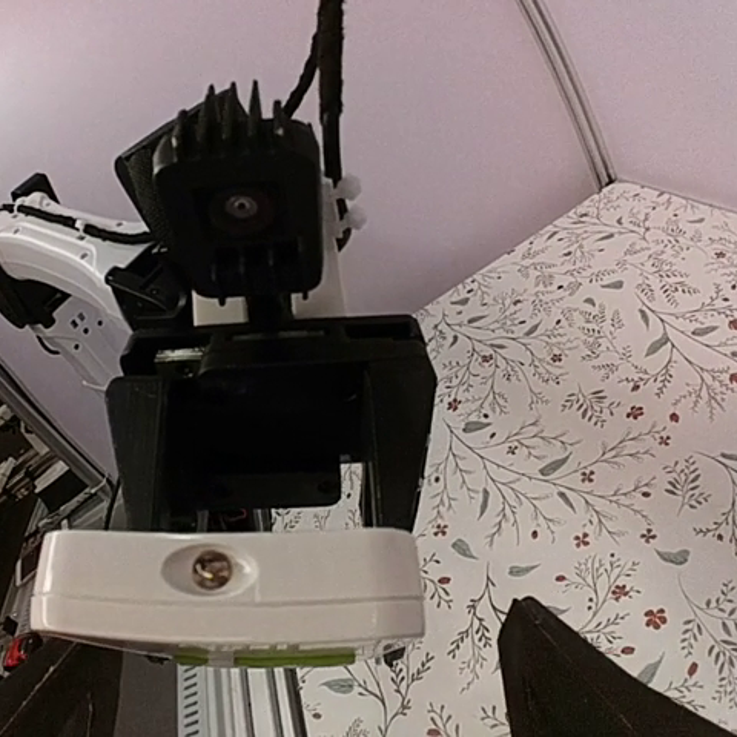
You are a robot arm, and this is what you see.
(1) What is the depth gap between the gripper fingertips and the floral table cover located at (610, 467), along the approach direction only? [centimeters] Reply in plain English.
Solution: Moving straight along its axis, the tool tip reaches the level of the floral table cover located at (610, 467) after 25.3 centimeters.
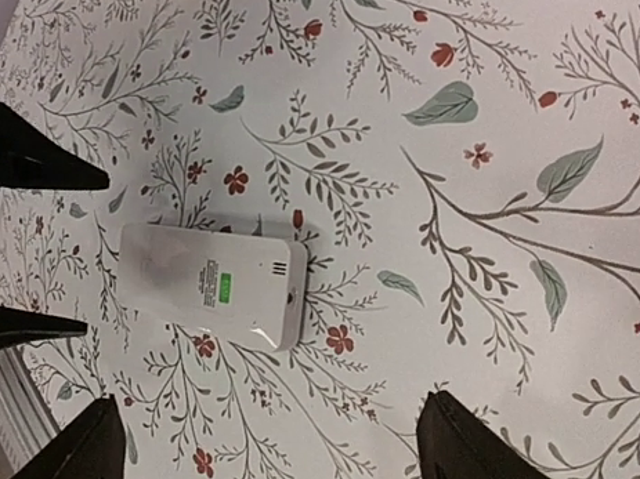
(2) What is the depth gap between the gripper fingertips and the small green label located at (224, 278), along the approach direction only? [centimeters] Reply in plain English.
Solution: Moving straight along its axis, the tool tip reaches the level of the small green label located at (224, 278) after 12.9 centimeters.
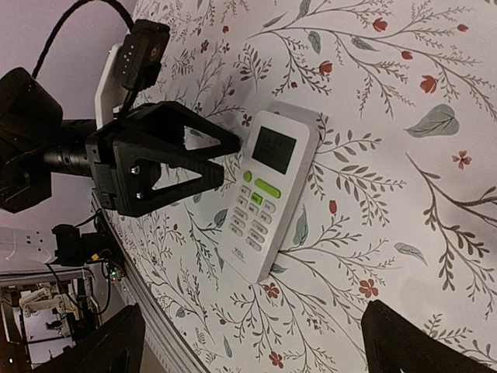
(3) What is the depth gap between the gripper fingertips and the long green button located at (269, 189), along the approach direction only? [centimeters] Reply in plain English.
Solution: Moving straight along its axis, the tool tip reaches the level of the long green button located at (269, 189) after 11.6 centimeters.
